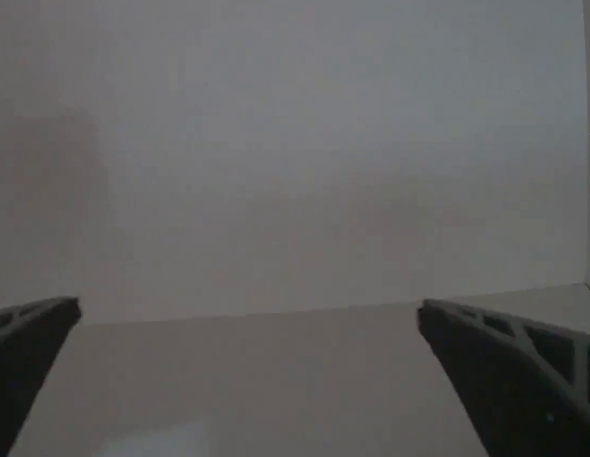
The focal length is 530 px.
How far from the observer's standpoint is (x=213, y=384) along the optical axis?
497 mm

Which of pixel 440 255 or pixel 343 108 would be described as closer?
pixel 343 108

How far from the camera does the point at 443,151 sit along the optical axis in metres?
0.48

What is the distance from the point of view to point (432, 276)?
541 millimetres

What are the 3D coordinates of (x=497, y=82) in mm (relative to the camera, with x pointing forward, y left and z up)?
(445, -179, 125)

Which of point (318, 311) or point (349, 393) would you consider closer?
point (349, 393)

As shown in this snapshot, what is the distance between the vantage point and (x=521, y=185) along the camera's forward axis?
19.16 inches

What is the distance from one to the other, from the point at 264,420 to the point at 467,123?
0.31 meters

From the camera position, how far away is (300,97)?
0.47 meters

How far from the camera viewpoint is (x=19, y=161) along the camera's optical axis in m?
0.53

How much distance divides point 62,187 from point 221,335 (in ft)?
0.77

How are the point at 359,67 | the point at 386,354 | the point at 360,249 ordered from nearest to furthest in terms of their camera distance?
the point at 359,67 < the point at 386,354 < the point at 360,249

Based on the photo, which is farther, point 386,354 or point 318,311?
point 318,311

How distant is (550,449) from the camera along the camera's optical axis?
0.250 feet

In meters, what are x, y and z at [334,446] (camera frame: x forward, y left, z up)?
(0.410, -0.031, -0.168)

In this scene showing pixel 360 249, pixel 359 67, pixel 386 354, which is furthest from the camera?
pixel 360 249

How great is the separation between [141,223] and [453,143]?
327 mm

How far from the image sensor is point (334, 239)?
53.3 centimetres

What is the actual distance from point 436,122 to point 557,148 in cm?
11.2

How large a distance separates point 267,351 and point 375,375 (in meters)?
0.11

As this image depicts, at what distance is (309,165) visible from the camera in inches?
19.70

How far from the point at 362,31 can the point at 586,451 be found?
16.53 inches

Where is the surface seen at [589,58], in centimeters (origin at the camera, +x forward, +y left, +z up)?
(42.2, -25.2, 14.0)
